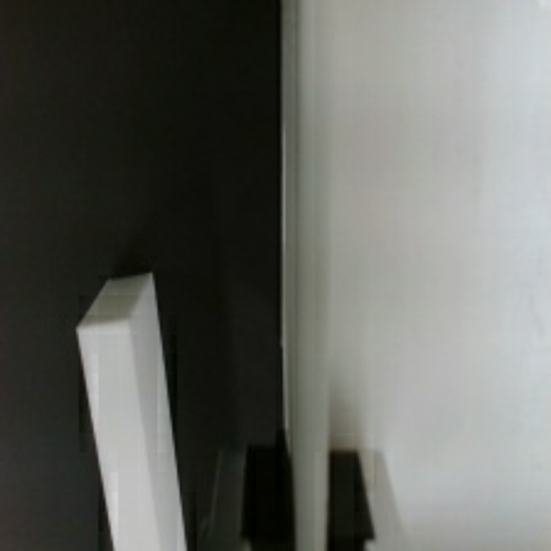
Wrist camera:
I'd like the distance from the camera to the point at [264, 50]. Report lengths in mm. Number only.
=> 160
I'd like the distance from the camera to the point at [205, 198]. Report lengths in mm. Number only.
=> 172
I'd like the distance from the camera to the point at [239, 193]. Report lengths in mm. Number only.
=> 172
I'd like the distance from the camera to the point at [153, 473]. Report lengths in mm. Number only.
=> 167
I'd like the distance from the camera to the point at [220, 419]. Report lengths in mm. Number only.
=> 193
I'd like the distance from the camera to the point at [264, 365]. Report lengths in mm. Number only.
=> 187
